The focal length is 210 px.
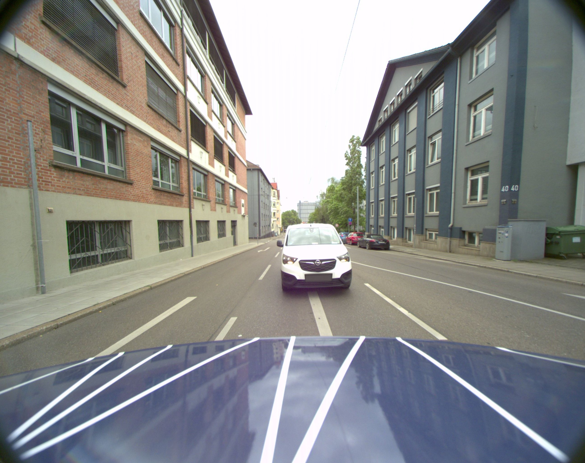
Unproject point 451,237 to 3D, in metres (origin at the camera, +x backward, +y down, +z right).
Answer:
(-13.47, 0.23, 10.35)

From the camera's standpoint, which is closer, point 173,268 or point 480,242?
point 173,268

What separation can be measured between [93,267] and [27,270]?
6.57ft

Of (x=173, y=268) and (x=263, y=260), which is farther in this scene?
(x=263, y=260)

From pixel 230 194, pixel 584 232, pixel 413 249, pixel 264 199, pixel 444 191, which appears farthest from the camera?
pixel 264 199

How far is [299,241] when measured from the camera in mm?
7104

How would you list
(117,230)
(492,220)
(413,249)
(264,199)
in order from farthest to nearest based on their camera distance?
(264,199), (413,249), (492,220), (117,230)

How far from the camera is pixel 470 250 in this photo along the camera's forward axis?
39.5ft

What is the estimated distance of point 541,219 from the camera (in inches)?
393

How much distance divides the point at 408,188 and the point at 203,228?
17920 mm

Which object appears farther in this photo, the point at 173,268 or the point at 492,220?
the point at 492,220

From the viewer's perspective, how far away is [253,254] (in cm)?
1629

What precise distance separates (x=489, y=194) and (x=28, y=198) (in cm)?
1796

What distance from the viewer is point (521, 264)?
9272mm

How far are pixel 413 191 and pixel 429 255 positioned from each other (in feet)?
23.1

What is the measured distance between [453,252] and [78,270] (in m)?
18.4

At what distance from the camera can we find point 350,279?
4711mm

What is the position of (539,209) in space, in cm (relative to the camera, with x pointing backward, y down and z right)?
(-995, -116, 1189)

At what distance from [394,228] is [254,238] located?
26236 millimetres

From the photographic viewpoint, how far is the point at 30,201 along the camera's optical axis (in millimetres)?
4903

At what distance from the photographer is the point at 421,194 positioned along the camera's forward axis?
16588 mm

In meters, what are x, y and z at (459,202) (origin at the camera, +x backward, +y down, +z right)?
(-13.02, -1.99, 10.50)

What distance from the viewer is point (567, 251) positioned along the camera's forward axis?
28.9 ft
